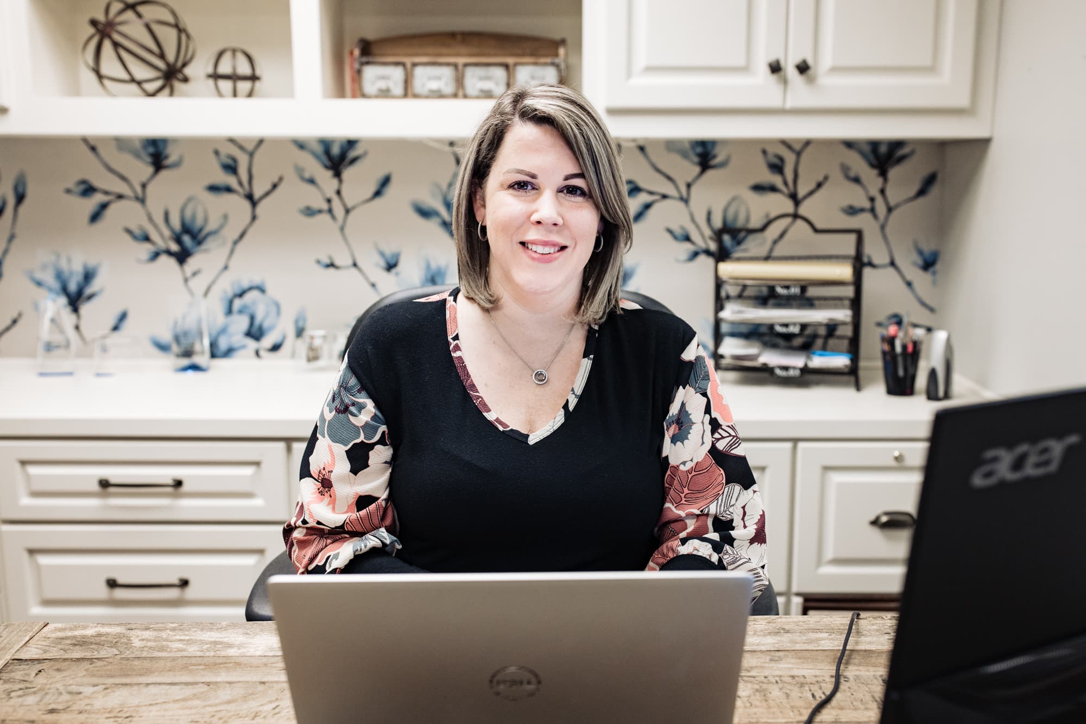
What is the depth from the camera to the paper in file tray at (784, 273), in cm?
214.6
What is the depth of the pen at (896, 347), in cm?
206.2
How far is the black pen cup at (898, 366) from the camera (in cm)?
207.6
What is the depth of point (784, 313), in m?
2.166
